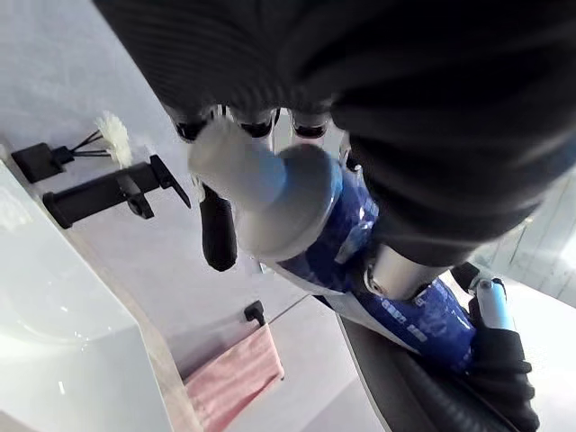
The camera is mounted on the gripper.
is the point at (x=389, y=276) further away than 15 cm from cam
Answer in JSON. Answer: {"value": false}
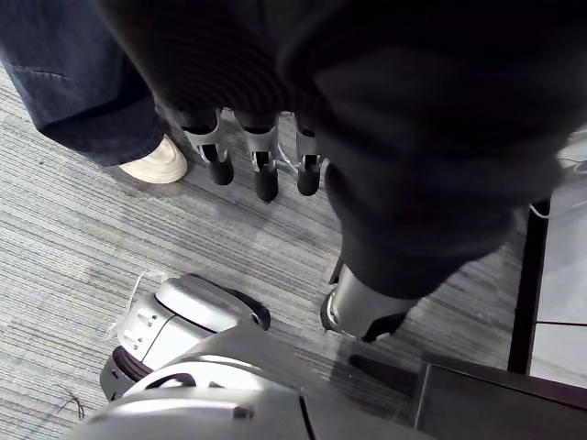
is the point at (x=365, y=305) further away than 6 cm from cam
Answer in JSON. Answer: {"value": true}
